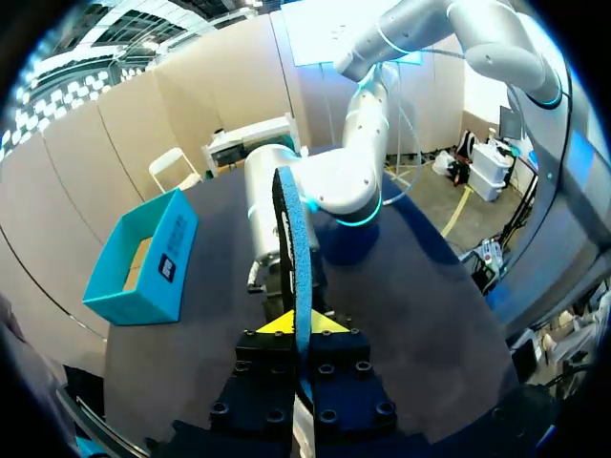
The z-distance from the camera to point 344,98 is 164.3 cm.
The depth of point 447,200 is 155.0 cm.
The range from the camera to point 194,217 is 58.6 cm.
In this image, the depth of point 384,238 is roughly 43.4 cm.
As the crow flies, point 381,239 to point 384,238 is 0.8 cm.
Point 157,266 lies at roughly 34.9 cm from the camera.
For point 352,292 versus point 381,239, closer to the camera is point 352,292.
